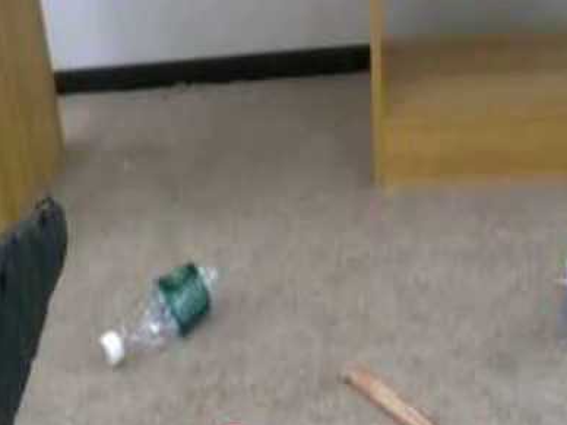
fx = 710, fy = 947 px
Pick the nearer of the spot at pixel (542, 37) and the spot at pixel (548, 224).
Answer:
The spot at pixel (548, 224).
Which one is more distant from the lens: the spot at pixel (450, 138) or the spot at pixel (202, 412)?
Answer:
The spot at pixel (450, 138).
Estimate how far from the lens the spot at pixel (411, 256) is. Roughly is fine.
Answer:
103 cm.
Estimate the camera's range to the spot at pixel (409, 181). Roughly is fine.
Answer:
120 cm.
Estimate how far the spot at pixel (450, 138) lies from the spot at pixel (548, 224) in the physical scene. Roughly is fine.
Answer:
20 cm.
